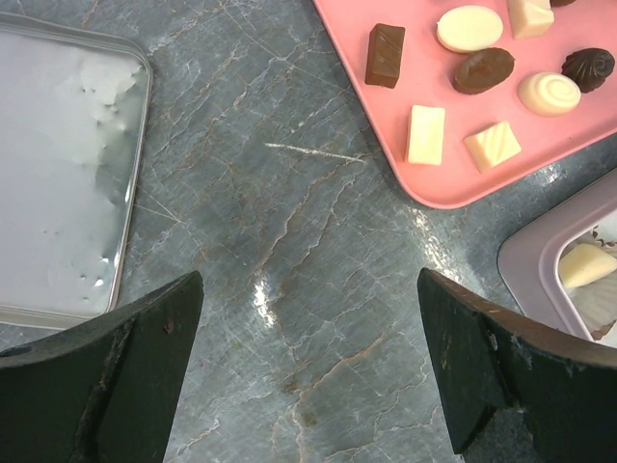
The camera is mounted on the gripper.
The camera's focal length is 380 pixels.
[request] camera to the smooth pink tray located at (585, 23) distance pls
[reply] 255 millimetres
[request] camera to the silver container located at (75, 86) distance pls
[reply] 240 millimetres
[request] Does the smooth pink tray appear on the left or right relative to the tool tip?
[reply] right
[request] Sideways distance, fingertips to the silver container located at (75, 86)?
[reply] left 151 millimetres
